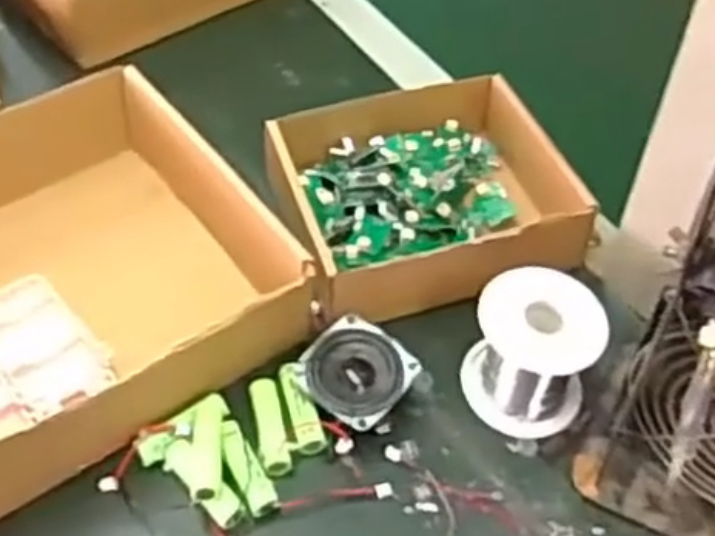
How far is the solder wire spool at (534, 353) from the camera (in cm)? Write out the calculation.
Endpoints: (534, 266), (534, 440)
Actual size: about 9.3 cm
Size in the image = 440 - 266 = 174 px
Focal length: about 1030 px
Depth = focal length * actual size / size in the image = 1030 * 9.3 / 174 = 55.1 cm
